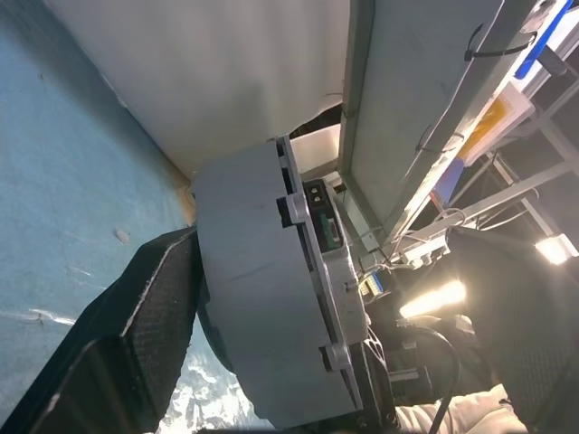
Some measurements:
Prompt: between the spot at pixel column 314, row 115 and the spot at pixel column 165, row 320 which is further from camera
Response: spot at pixel column 314, row 115

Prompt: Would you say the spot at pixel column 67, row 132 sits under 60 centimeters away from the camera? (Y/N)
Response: Y

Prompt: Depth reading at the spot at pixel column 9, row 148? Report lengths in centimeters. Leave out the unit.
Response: 23.2

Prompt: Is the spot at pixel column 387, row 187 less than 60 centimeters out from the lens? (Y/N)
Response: N

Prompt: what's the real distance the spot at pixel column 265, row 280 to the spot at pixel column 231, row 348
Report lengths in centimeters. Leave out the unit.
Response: 2.0

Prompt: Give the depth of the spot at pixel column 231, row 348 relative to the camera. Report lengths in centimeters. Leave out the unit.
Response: 8.8

